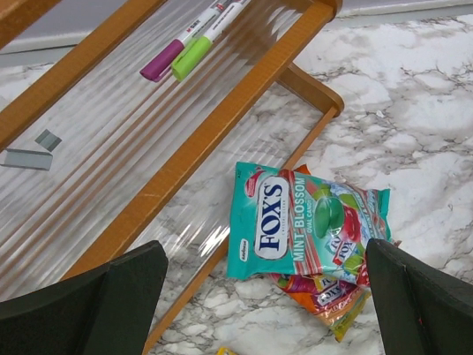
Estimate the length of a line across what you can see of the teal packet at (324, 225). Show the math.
True size ≈ 17.1 cm
Endpoints: (230, 220), (389, 229)
Apparent size = √((389 - 230)² + (229 - 220)²) = 159 px
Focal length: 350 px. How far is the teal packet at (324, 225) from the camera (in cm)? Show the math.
Distance = focal length · true size / apparent size = 350 · 17.1 / 159 = 37.6 cm
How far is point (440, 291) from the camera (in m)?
0.086
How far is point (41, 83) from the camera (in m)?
0.267
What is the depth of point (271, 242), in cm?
34.3
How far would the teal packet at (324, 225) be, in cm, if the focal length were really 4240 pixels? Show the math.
Distance = focal length · true size / apparent size = 4240 · 17.1 / 159 = 456.0 cm
